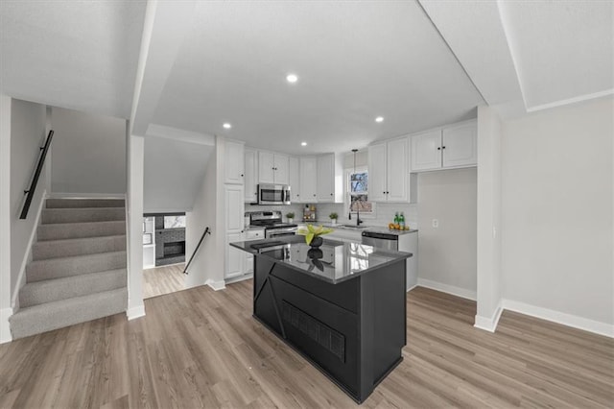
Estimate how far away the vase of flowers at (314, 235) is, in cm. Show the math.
Edge pixels: (298, 227), (331, 232)
Real size: about 33.2 cm
Size in the image = sqrt((331 - 298)^2 + (232 - 227)^2) = 33 px
Focal length: about 240 px
Depth = focal length * real size / size in the image = 240 * 33.2 / 33 = 241.5 cm
